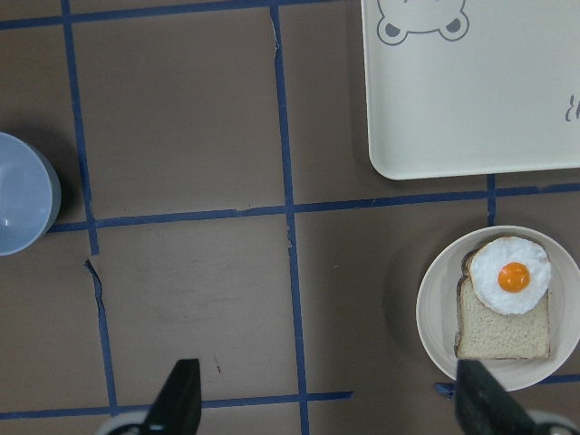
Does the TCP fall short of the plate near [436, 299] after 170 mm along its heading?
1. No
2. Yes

2

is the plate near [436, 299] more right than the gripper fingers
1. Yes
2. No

1

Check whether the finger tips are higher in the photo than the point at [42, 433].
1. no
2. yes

2

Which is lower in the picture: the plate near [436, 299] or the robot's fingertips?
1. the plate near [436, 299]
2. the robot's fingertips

2

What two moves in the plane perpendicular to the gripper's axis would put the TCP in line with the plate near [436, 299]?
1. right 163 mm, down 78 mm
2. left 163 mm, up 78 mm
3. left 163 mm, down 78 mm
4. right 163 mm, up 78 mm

1

